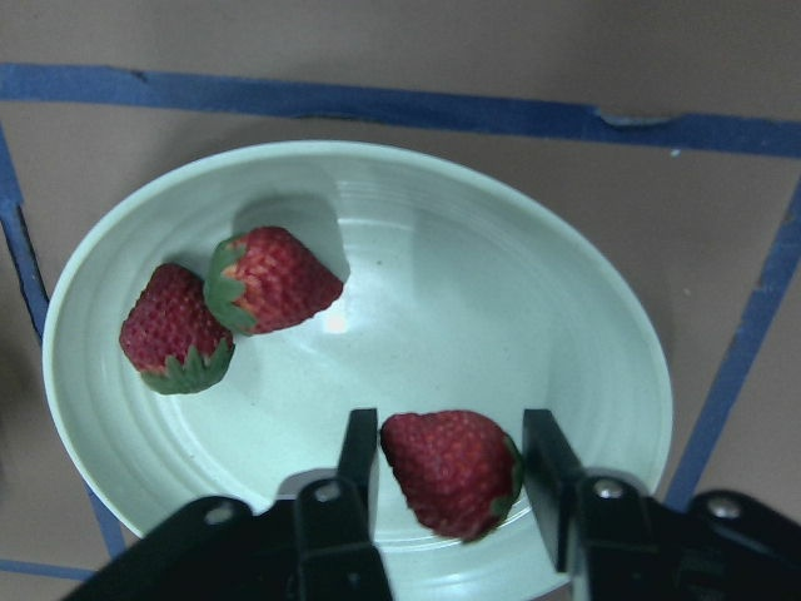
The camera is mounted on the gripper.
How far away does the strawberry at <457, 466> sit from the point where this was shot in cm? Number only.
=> 13.0
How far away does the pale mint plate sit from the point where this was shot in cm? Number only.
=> 17.8
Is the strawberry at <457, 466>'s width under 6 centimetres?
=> yes
